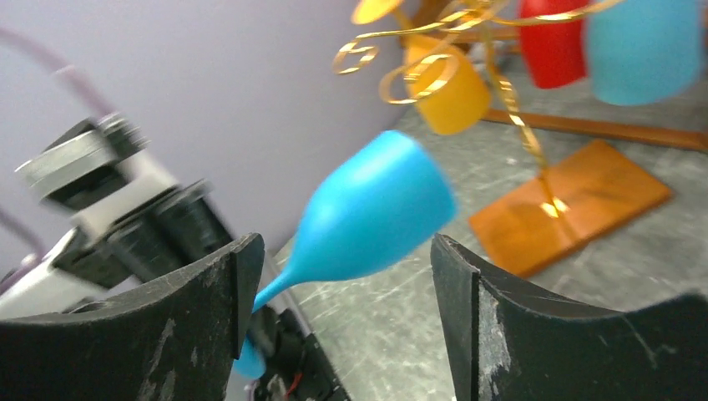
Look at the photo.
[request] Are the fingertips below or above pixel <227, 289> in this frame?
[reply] The fingertips appear above pixel <227, 289> in the frame.
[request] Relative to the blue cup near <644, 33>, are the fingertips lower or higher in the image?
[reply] In the image, the fingertips appear lower than the blue cup near <644, 33>.
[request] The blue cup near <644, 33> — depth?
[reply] Approximately 27.8 centimeters.
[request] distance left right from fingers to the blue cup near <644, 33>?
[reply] Looks like 22.6 centimeters right.
